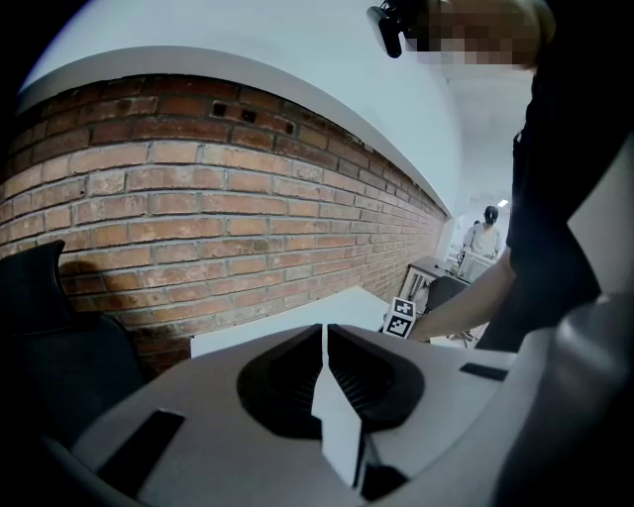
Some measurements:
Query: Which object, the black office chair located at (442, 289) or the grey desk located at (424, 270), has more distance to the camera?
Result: grey desk
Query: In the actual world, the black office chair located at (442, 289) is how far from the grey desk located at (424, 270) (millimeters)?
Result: 257
